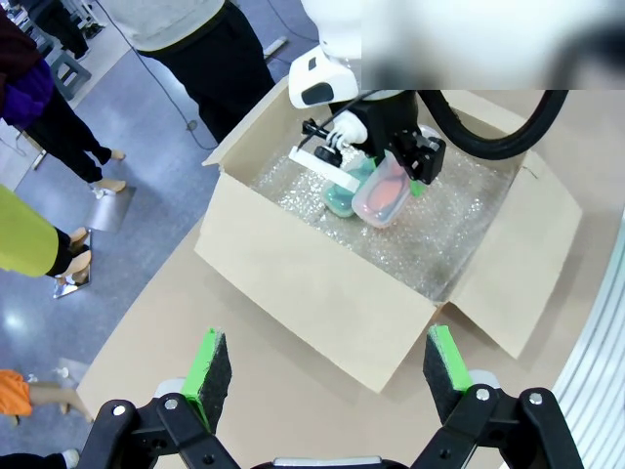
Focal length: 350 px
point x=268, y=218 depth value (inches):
17.6
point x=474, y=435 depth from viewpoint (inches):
3.0
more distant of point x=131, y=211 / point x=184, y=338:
point x=131, y=211
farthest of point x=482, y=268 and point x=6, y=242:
point x=6, y=242
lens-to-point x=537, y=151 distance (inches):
19.7
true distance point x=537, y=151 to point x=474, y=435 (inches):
22.8
